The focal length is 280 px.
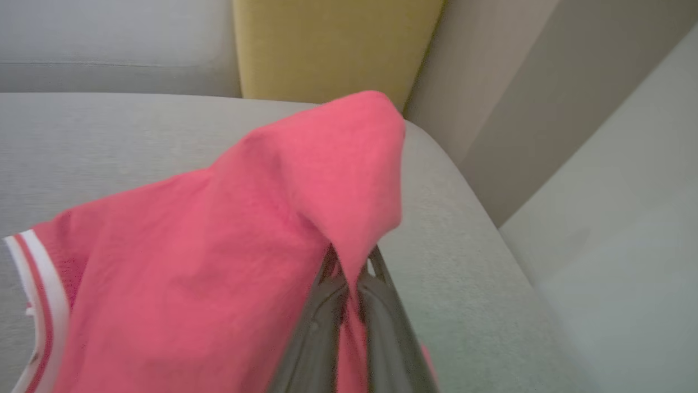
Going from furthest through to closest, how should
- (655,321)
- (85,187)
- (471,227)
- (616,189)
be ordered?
1. (616,189)
2. (655,321)
3. (471,227)
4. (85,187)

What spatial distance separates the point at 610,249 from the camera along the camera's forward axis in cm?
42.5

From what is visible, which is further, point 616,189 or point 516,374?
point 616,189

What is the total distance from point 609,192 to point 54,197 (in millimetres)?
694

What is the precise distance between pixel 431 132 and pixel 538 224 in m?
0.286

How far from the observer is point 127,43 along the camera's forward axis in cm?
46.2

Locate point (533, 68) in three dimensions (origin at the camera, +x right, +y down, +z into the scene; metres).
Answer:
(0.228, -0.157, 0.348)

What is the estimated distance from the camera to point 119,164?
24.7 cm

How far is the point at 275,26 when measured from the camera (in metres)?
0.401

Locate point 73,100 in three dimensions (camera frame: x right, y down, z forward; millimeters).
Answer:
(-315, -110, 311)

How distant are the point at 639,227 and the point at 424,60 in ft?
1.425

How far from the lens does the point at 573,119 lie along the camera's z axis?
0.426 metres

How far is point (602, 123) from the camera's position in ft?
1.458

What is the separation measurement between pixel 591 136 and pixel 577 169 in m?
0.058

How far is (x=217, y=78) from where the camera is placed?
515 millimetres

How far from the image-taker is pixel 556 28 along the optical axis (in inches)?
12.40

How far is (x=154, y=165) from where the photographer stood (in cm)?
25.4

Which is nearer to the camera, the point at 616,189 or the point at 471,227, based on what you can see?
the point at 471,227

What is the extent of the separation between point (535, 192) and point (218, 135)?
1.889ft

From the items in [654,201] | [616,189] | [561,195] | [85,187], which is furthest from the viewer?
[561,195]

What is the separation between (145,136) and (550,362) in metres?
0.422

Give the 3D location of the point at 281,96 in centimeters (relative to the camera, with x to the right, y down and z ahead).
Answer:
(-11.2, -16.4, 47.3)
